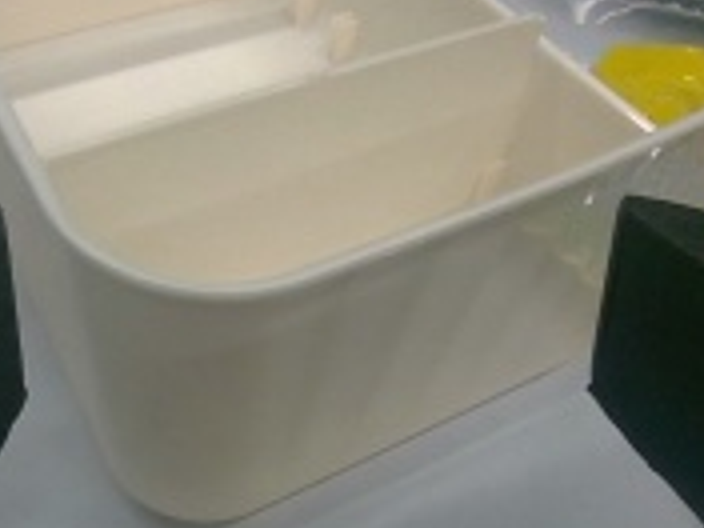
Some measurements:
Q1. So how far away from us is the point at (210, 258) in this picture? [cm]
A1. 21 cm

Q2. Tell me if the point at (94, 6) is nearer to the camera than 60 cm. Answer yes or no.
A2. Yes

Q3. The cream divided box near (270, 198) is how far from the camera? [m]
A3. 0.21 m

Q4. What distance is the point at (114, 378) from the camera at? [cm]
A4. 13 cm

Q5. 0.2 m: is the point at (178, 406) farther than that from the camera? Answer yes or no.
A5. No

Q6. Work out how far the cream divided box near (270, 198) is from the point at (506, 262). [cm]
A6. 8 cm

